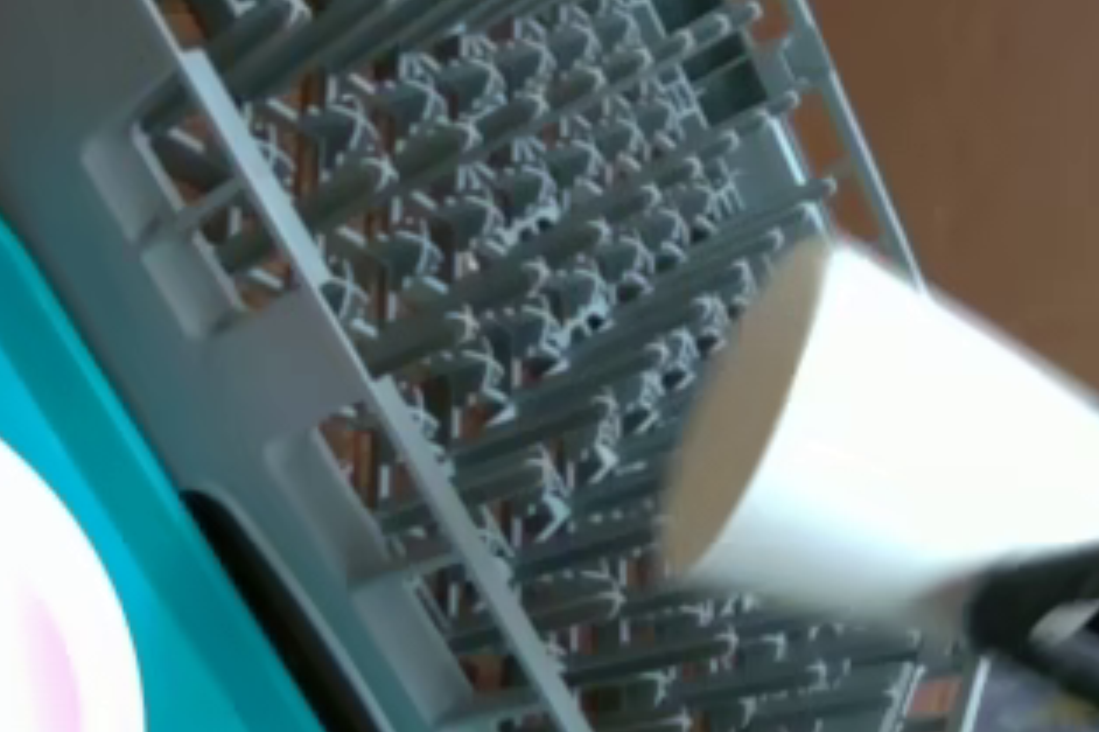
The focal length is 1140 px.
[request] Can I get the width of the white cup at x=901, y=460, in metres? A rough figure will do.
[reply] 0.07
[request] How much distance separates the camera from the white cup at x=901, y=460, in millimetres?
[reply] 219
